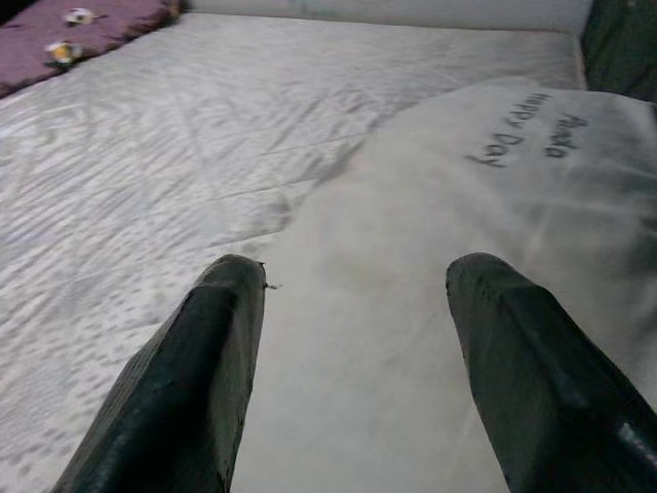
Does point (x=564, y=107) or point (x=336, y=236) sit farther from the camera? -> Point (x=564, y=107)
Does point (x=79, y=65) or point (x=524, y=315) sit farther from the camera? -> Point (x=79, y=65)
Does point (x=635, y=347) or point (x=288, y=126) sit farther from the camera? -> Point (x=288, y=126)
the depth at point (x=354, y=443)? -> 7.7 inches
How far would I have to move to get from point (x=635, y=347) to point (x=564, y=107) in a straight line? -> 10.5 inches
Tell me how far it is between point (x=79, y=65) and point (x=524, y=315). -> 53.0 inches
